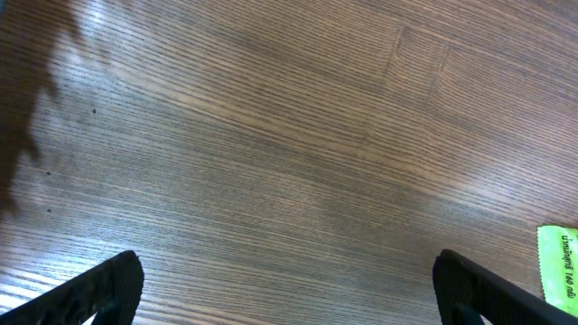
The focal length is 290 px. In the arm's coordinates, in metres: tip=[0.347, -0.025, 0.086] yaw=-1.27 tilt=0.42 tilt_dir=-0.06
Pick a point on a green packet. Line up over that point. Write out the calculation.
Green packet: at (556, 237)
Where the gripper would land: (265, 204)
Gap right in the picture ≈ 0.224 m
Gap up in the picture ≈ -0.032 m
Picture right, in the arm's axes = (cos(yaw), sin(yaw)) = (cos(-1.27), sin(-1.27)) = (0.296, -0.955)
Picture up, in the arm's axes = (-sin(yaw), cos(yaw)) = (0.955, 0.296)
Move = gap right × picture right + gap up × picture up = 0.224 × (0.296, -0.955) + (-0.032) × (0.955, 0.296) = (0.036, -0.223) m
New position = tip + move = (0.347, -0.025) + (0.036, -0.223) = (0.383, -0.248) m
Length of the move = √(0.036² + (-0.223)²) = 0.226 m
Lined up before the move (within 0.02 m)? 0.226 ≥ 0.02, so no
